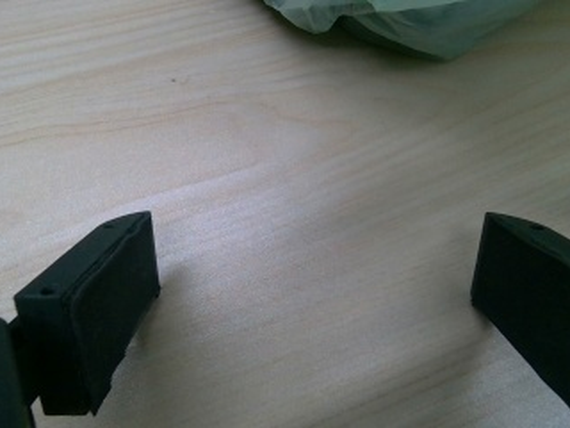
Verify: point column 325, row 407 has smaller depth from the camera than point column 526, row 147. Return JSON. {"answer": true}
Which of these is closer to the viewer: point column 492, row 387 or point column 102, row 346? Return JSON. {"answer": "point column 102, row 346"}
Point column 325, row 407 and point column 526, row 147: distance in mm? Return JSON. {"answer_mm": 102}
